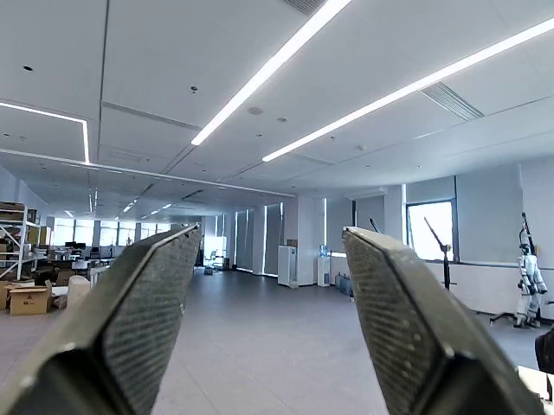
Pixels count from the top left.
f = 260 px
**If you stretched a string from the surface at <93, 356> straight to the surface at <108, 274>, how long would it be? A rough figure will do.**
2 centimeters

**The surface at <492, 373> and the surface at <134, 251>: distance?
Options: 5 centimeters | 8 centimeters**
8 centimeters

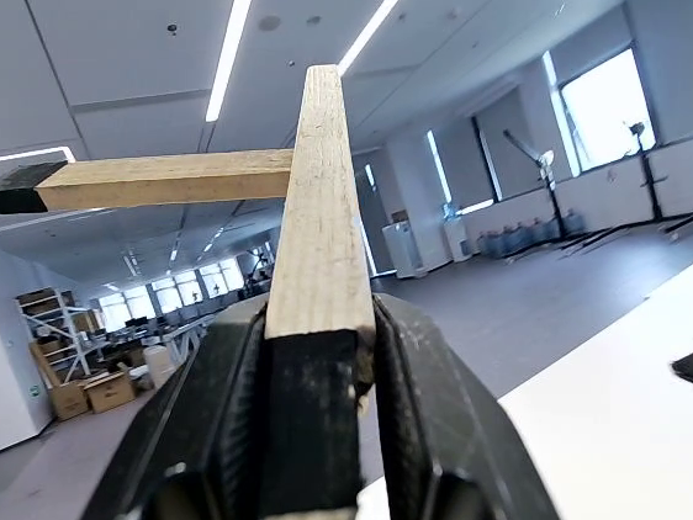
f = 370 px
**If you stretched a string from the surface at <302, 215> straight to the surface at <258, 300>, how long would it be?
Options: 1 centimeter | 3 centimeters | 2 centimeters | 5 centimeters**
3 centimeters

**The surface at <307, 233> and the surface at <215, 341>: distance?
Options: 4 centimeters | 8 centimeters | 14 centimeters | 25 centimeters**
4 centimeters

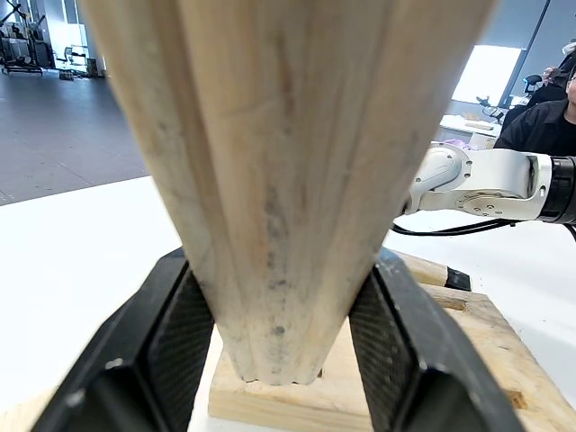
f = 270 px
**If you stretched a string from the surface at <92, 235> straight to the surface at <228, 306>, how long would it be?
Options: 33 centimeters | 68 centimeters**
33 centimeters

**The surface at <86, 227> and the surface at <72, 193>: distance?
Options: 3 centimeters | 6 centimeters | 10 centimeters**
10 centimeters

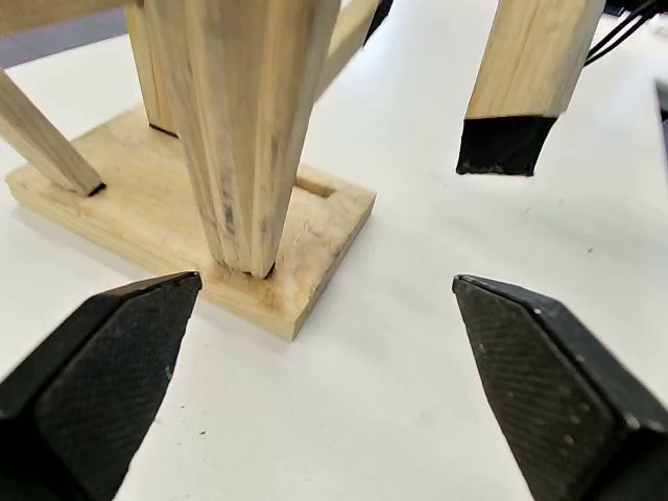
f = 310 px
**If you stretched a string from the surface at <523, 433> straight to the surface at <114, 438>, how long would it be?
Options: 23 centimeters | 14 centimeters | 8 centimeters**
8 centimeters

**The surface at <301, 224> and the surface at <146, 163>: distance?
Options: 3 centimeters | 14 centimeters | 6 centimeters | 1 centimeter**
14 centimeters

